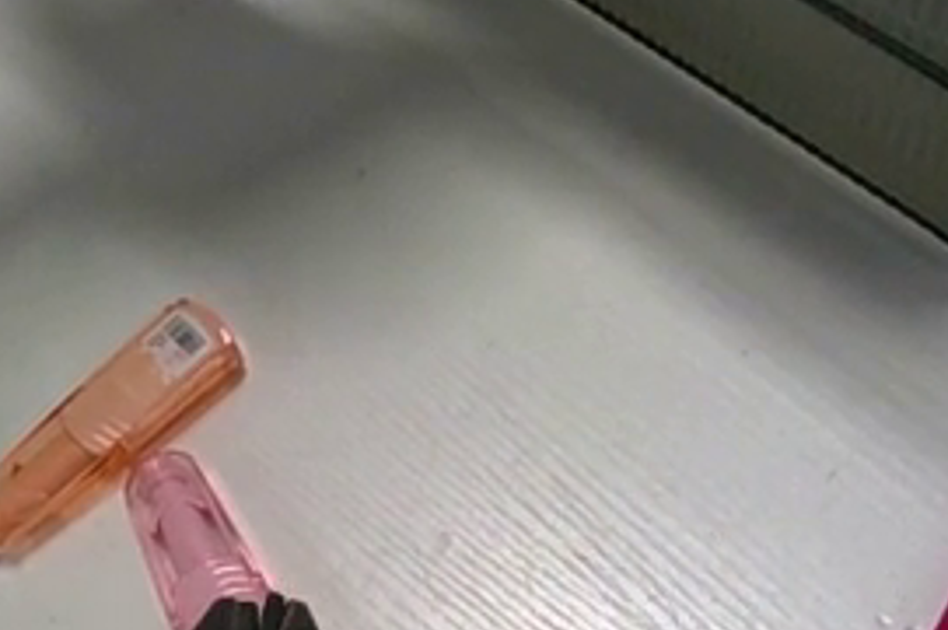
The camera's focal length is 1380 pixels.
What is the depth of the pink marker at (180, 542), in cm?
34.9
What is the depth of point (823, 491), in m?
0.32
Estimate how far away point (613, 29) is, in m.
0.39
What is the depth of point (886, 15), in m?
0.30
